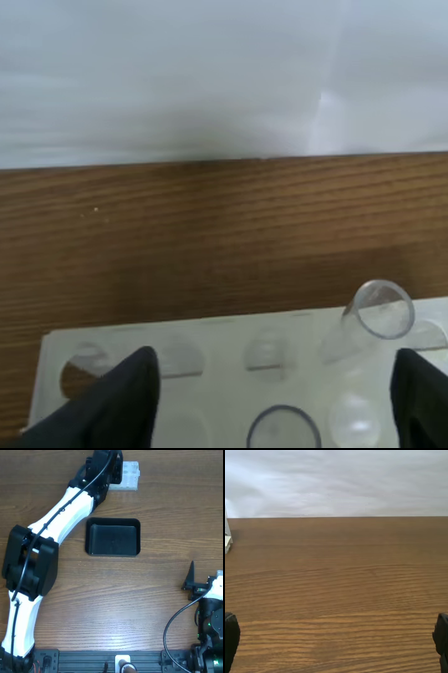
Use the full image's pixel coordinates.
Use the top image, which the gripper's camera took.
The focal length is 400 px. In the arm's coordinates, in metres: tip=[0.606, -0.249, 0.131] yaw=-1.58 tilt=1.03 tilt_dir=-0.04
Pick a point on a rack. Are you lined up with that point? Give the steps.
Rack: pixel (219, 359)
Going straight down, the gripper lands at: (266, 404)
Error right in the picture ~ -0.017 m
Error up in the picture ~ 0.014 m
Picture right, in the arm's axes = (cos(yaw), sin(yaw)) = (cos(-1.58), sin(-1.58)) = (-0.009, -1.000)
Picture up, in the arm's axes = (-sin(yaw), cos(yaw)) = (1.000, -0.009)
Move = error right * picture right + error up * picture up = -0.017 * (-0.009, -1.000) + 0.014 * (1.000, -0.009) = (0.014, 0.017) m
New position = tip + move = (0.606, -0.249) + (0.014, 0.017) = (0.620, -0.232) m
Length of the move = sqrt(0.014**2 + 0.017**2) = 0.022 m
Lined up (within 0.02 m)? 0.022 >= 0.02, so no
